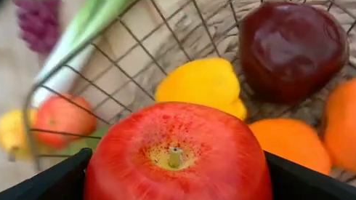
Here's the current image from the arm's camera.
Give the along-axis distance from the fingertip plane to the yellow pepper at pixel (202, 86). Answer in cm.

9.7 cm

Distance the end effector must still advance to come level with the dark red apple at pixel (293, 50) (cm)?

8.7 cm

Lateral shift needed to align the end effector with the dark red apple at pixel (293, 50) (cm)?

9.5 cm to the right

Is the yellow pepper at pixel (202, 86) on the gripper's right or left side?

right

